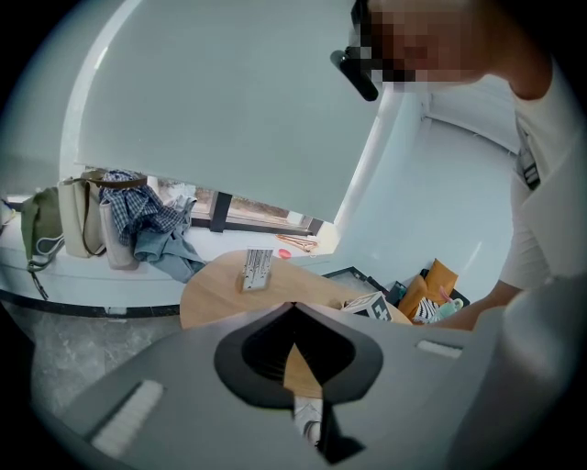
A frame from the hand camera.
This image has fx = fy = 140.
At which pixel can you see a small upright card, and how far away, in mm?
column 258, row 268, 402 millimetres

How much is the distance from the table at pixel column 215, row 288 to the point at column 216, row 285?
Approx. 11 millimetres.

